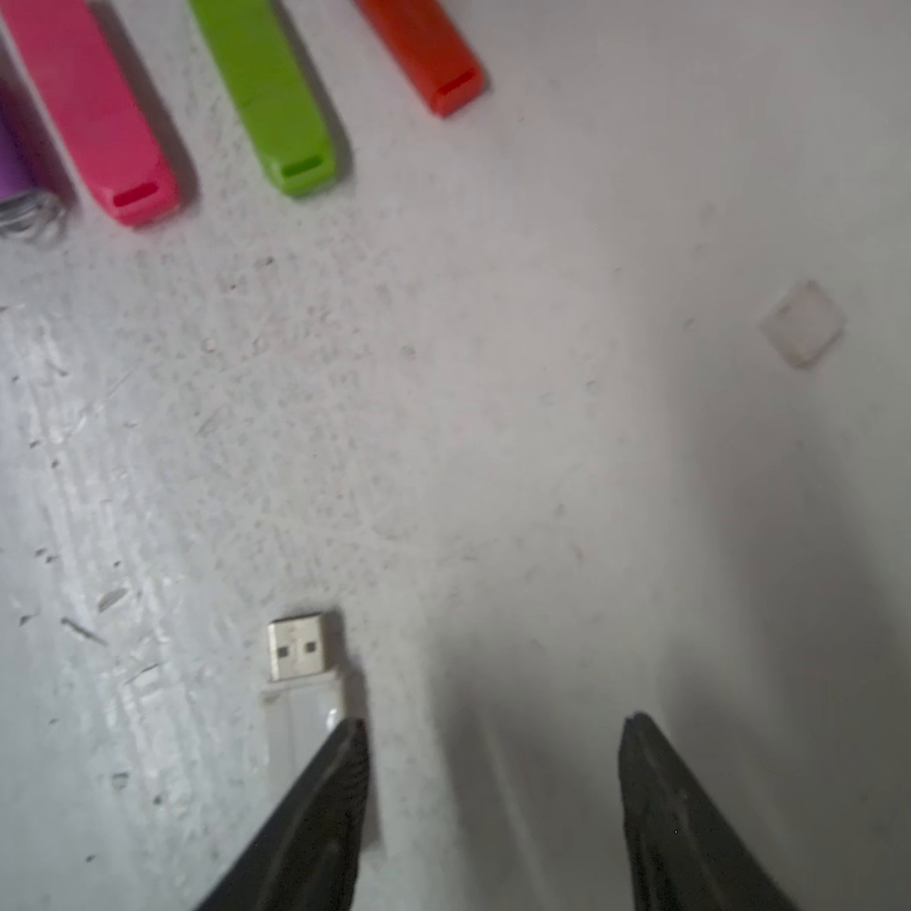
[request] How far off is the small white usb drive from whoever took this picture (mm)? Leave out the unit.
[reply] 121
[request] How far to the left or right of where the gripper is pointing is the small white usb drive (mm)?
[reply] left by 46
